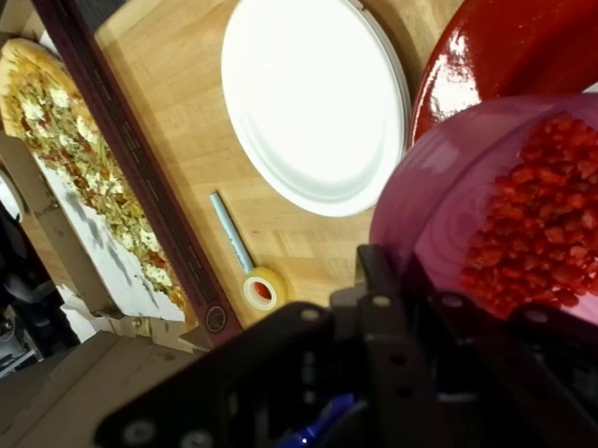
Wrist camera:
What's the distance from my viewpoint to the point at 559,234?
~0.184 metres
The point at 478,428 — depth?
~0.087 metres
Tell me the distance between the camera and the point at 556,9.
~0.199 metres
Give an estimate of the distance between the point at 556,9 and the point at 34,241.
~1.052 metres
